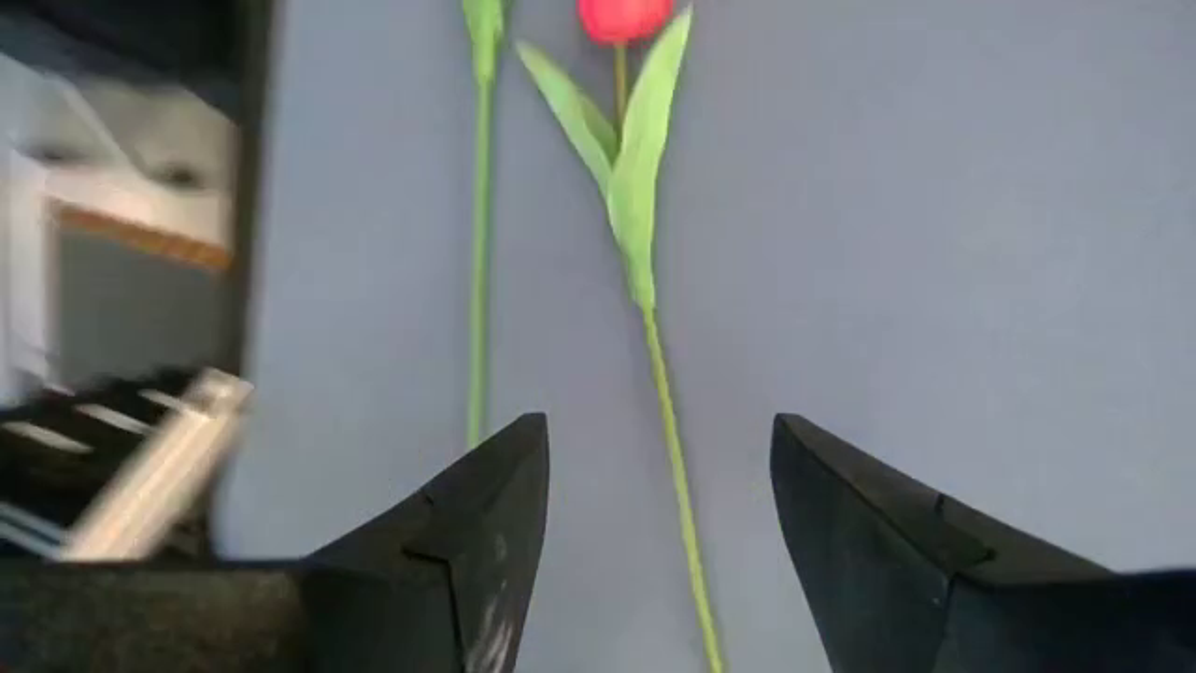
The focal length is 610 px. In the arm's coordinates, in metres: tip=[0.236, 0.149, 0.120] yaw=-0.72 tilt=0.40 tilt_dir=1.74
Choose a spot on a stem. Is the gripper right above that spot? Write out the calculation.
Stem: pixel (649, 311)
Going straight down, the gripper lands at: (736, 359)
Offset right in the image ≈ -0.032 m
Offset up in the image ≈ 0.016 m
Image right, in the arm's axes = (cos(yaw), sin(yaw)) = (cos(-0.72), sin(-0.72)) = (0.752, -0.659)
Image up, in the arm's axes = (-sin(yaw), cos(yaw)) = (0.659, 0.752)
Move = offset right · image right + offset up · image up = -0.032 · (0.752, -0.659) + 0.016 · (0.659, 0.752) = (-0.014, 0.033) m
Target = tip + move = (0.236, 0.149) + (-0.014, 0.033) = (0.222, 0.182) m
Length of the move = √((-0.014)² + 0.033²) = 0.036 m
Lined up (within 0.02 m)? 0.036 ≥ 0.02, so no
